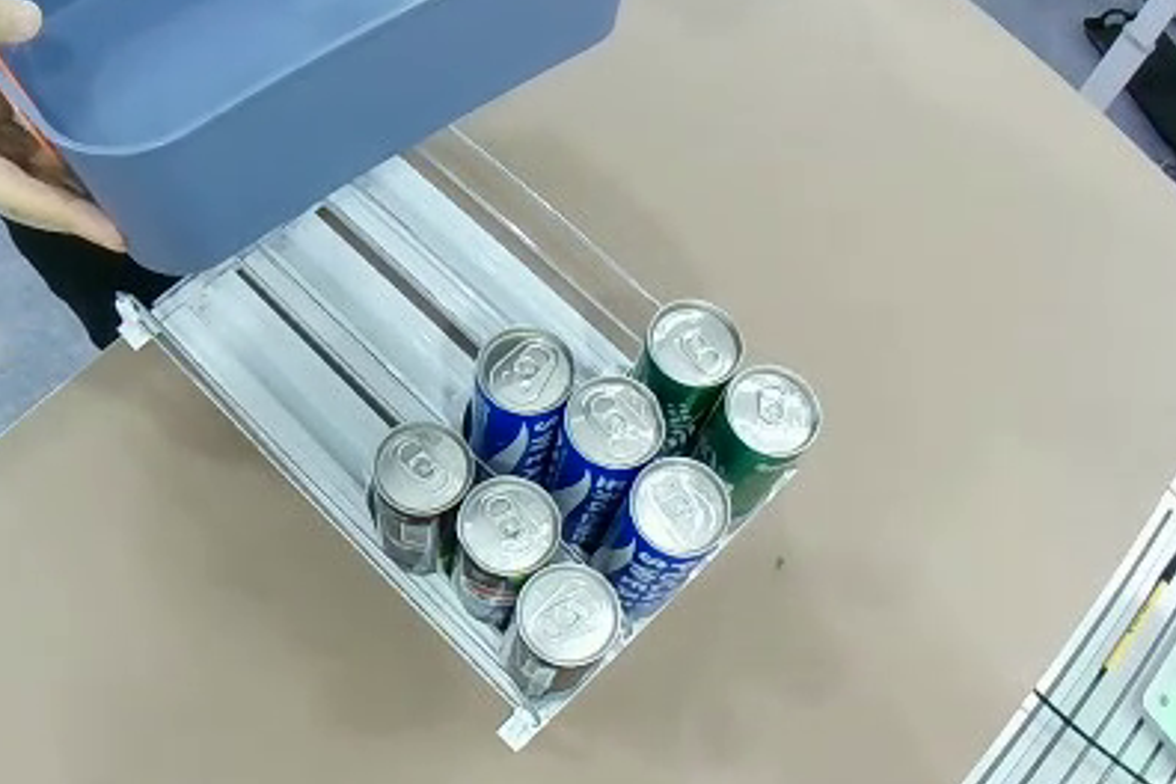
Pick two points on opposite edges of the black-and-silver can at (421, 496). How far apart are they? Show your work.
Actual size ≈ 4.3 cm
Opposite edges: (373, 483), (456, 507)
Size in pixels = √((456 − 373)² + (507 − 483)²) = 86 px
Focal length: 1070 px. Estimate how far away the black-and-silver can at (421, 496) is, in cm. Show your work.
Distance from the camera = focal length × actual size ÷ size in pixels = 1070 × 4.3 ÷ 86 = 53.5 cm
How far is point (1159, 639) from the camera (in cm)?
79.5
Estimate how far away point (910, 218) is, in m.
0.74
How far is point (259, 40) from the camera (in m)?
0.47
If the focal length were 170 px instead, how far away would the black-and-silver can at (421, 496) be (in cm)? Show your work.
Distance from the camera = focal length × actual size ÷ size in pixels = 170 × 4.3 ÷ 86 = 8.5 cm
